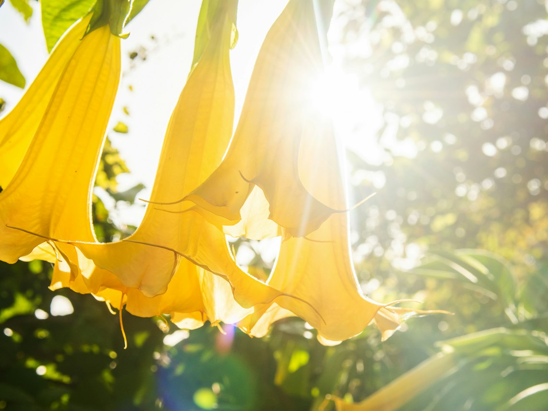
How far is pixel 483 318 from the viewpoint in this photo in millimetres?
1818

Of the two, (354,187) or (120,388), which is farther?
(354,187)

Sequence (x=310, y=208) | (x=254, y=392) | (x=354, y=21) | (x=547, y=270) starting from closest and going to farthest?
1. (x=310, y=208)
2. (x=254, y=392)
3. (x=547, y=270)
4. (x=354, y=21)

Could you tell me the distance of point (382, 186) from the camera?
149 centimetres

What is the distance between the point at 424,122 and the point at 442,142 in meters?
0.14

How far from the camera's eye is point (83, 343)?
33.1 inches

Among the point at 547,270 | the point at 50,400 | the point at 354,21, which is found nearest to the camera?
the point at 50,400

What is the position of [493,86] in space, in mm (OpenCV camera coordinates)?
(1125, -611, 3096)

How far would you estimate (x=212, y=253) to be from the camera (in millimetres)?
383

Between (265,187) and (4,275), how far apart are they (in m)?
0.65

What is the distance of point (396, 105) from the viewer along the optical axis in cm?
275

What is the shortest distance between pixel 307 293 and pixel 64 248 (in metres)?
0.16

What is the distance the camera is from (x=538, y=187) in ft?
10.9

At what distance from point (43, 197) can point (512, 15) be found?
303cm

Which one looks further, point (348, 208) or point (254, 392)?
point (254, 392)

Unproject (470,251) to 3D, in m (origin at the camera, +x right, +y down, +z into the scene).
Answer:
(0.39, 0.09, 1.21)

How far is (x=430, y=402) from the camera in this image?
91cm

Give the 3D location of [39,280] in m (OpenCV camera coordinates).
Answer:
(-0.36, 0.12, 0.94)

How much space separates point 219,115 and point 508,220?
3.25m

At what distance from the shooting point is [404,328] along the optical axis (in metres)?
0.98

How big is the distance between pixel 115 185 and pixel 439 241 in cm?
269

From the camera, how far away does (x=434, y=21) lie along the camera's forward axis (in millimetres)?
3018

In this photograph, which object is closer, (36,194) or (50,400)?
(36,194)
